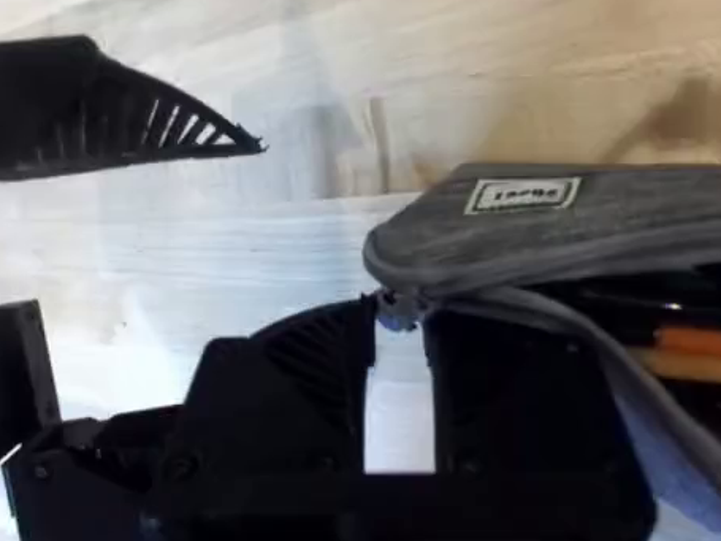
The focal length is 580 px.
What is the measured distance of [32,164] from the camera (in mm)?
199

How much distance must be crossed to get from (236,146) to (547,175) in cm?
11.8

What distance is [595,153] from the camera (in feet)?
0.730

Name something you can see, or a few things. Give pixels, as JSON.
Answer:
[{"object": "bag", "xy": [625, 224]}]

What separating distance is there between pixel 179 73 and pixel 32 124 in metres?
0.168

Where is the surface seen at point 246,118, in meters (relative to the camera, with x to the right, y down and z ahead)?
(-0.062, -0.084, 0.322)

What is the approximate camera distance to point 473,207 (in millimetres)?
210

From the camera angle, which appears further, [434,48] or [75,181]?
[75,181]

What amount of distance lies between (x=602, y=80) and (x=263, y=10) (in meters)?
0.180

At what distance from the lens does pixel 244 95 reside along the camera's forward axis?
32.0 centimetres

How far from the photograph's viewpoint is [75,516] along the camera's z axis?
0.675 feet

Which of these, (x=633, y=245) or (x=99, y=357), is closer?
(x=633, y=245)

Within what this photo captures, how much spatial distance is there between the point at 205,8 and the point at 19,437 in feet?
0.777

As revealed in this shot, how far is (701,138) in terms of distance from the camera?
0.202 meters

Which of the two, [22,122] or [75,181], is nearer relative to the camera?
[22,122]

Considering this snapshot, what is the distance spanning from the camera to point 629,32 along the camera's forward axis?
0.210 metres

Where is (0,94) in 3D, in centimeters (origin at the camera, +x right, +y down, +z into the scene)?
(-11.3, -5.6, 18.9)

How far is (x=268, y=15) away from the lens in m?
0.304
